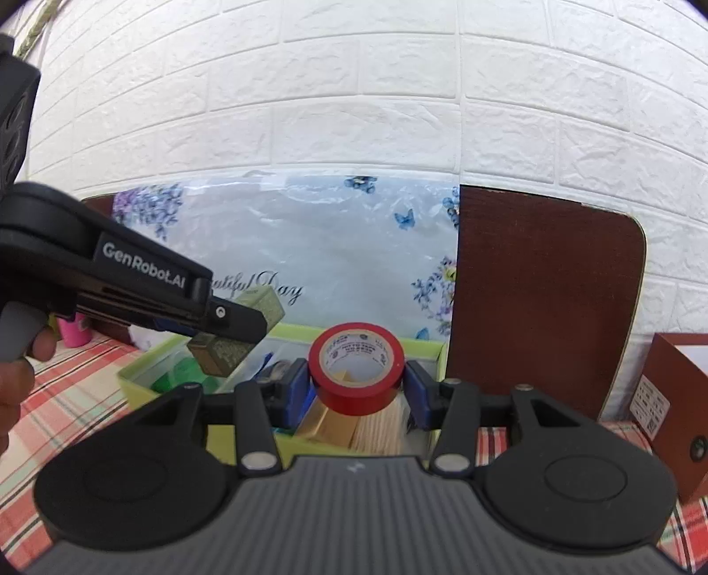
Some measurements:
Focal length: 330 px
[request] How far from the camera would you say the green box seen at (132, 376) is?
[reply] 25.0 cm
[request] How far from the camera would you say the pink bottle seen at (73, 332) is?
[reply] 42.6 cm
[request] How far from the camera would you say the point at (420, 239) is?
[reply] 30.0 cm
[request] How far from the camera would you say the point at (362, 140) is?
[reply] 31.1 cm
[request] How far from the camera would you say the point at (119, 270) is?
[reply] 8.5 cm
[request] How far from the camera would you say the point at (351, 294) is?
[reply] 33.1 cm
